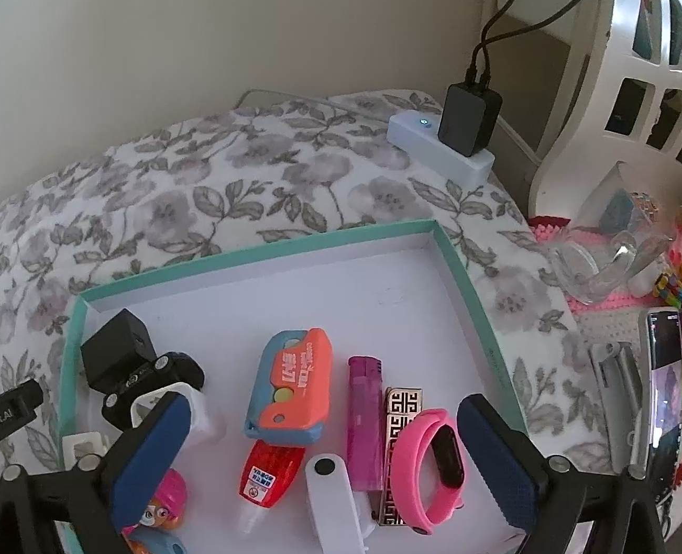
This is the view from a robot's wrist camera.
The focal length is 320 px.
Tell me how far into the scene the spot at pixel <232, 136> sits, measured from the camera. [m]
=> 0.353 m
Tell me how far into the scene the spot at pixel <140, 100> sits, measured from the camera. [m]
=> 0.368 m
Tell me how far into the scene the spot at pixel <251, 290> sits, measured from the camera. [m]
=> 0.229 m
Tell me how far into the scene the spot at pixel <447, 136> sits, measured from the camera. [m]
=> 0.283 m
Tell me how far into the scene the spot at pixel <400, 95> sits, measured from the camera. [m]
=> 0.411 m
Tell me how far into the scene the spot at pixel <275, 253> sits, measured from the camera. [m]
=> 0.224 m
